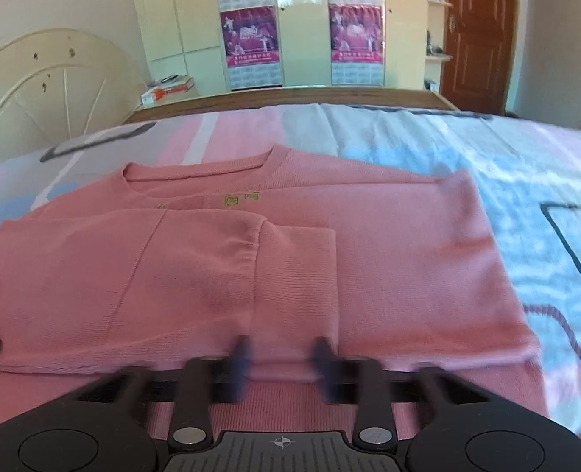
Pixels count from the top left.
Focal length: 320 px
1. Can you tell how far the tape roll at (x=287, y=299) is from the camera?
This photo doesn't show any tape roll.
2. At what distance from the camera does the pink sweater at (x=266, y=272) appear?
21.2 cm
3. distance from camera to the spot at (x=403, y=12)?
181.1 cm
